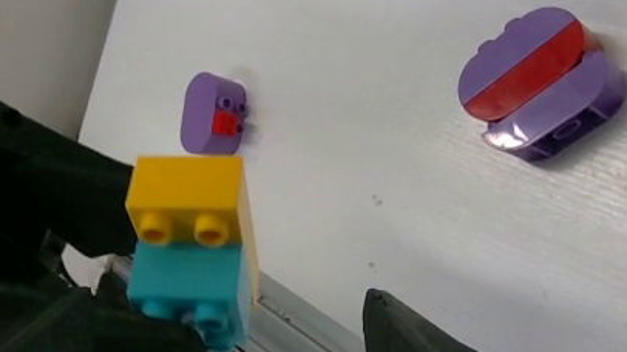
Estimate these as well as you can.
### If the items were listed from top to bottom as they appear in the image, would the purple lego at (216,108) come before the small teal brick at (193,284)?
yes

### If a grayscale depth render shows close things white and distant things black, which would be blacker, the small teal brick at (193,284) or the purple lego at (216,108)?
the purple lego

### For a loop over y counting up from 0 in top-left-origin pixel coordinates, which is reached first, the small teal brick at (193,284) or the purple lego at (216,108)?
the purple lego

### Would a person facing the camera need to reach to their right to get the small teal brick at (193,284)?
yes

